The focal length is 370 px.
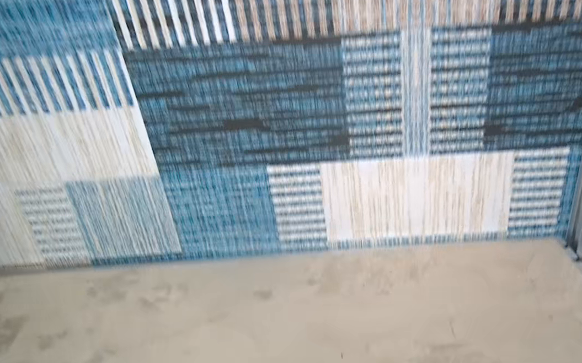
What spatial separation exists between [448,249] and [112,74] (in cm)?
45.3

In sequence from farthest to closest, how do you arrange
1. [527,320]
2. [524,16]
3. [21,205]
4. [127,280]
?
[21,205] > [127,280] > [524,16] > [527,320]

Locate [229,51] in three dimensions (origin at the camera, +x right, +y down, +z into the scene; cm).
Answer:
(-6.4, -13.8, 46.5)

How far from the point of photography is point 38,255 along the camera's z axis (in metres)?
0.62

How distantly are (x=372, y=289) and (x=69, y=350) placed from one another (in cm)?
31.4

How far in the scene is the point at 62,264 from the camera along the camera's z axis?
616mm

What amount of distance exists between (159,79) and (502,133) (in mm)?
423

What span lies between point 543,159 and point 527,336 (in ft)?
0.75

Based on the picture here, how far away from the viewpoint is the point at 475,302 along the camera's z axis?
0.36 meters

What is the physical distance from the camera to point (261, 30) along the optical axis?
0.45 metres

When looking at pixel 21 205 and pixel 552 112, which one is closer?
pixel 552 112

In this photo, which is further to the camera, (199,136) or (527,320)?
(199,136)

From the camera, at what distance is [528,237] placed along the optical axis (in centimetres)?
46.7

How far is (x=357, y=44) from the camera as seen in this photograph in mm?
432

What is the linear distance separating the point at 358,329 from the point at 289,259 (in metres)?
0.15

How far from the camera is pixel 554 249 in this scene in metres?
0.41

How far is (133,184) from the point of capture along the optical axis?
552 mm

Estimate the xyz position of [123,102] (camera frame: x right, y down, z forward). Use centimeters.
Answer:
(-19.3, -8.7, 51.3)

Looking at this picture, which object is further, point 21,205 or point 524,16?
point 21,205

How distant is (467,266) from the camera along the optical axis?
1.357ft

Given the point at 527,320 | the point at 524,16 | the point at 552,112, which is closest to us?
the point at 527,320

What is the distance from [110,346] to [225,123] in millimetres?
260

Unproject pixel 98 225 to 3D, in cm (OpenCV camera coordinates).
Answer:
(-25.5, 6.0, 58.4)
